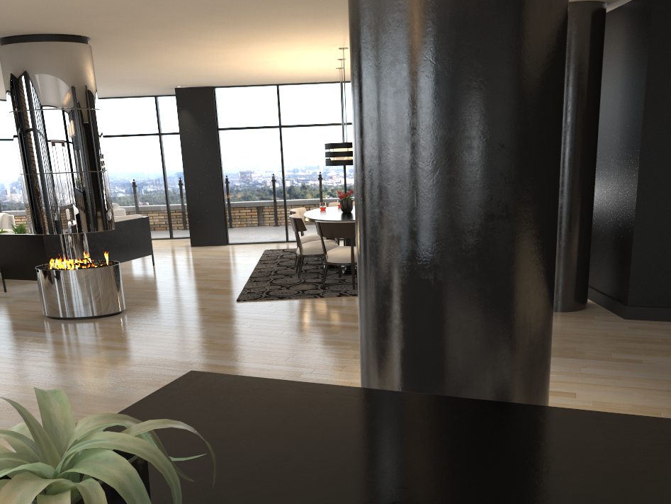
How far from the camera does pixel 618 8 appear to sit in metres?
5.85

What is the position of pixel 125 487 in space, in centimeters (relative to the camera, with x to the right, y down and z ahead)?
(-25, 27, 71)

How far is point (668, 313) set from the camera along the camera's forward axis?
18.1ft

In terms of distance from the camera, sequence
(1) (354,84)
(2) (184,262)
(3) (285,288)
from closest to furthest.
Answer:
(1) (354,84)
(3) (285,288)
(2) (184,262)

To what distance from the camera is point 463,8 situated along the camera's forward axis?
2.15 meters

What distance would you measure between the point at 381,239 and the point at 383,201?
0.46 ft

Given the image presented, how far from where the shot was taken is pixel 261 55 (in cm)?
789

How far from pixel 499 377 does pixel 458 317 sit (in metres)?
0.32

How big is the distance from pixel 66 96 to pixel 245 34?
1.83 m

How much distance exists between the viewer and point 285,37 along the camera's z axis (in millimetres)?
6711

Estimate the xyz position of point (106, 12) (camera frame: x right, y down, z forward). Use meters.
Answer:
(-1.84, -1.91, 5.28)

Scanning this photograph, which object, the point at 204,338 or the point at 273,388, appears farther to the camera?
the point at 204,338

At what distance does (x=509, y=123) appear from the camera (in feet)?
7.40

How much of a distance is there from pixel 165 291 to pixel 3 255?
2.15 metres

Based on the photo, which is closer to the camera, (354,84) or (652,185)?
(354,84)

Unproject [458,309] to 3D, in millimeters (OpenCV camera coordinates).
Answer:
(457, 213, 2306)

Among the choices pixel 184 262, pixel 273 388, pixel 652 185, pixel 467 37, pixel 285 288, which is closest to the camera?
pixel 273 388

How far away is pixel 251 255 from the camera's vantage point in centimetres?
1022

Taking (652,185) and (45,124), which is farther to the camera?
(45,124)

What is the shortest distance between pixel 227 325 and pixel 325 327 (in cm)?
98

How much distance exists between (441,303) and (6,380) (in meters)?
3.85

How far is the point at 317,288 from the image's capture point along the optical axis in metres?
7.46

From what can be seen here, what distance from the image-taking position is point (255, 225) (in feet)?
37.9
